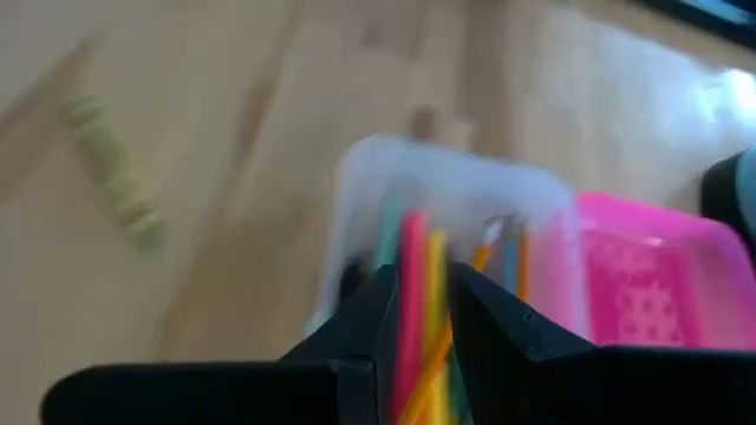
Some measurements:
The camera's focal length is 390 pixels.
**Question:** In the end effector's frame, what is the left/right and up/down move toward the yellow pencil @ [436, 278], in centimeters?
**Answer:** right: 1.7, down: 4.7

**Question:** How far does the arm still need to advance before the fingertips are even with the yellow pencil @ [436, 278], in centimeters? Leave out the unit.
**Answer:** 8.3

